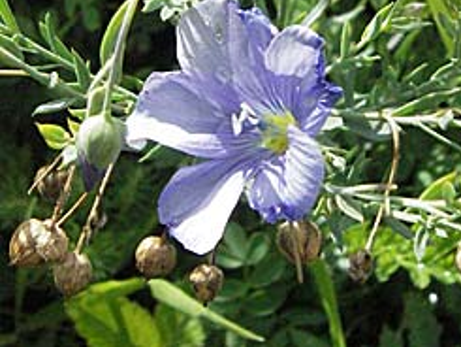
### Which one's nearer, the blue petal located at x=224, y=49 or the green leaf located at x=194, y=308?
The blue petal

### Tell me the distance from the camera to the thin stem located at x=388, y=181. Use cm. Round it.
Roughly 28 centimetres

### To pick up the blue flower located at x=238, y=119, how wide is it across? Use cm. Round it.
Roughly 3 centimetres

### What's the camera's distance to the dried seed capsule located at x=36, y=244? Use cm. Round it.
Roughly 26 centimetres

